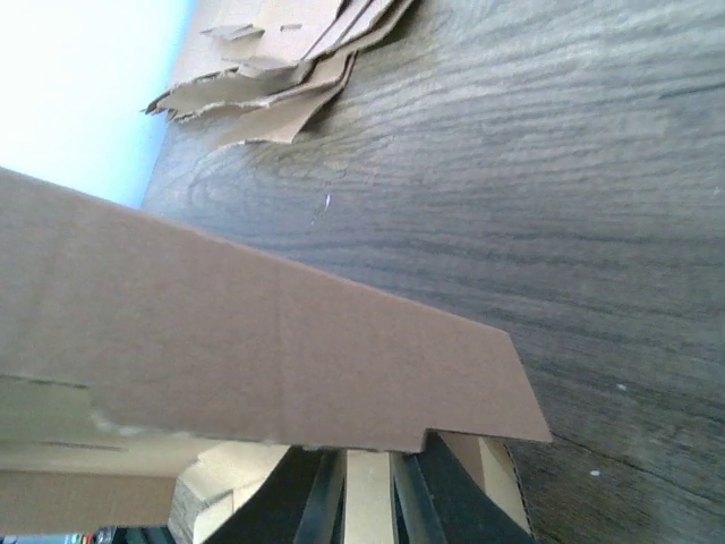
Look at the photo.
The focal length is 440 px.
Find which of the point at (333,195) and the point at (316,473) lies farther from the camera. The point at (333,195).
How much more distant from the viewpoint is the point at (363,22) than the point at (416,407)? About 20.0 centimetres.
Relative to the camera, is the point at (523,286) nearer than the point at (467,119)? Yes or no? Yes.
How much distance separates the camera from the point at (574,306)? About 15.6 centimetres.
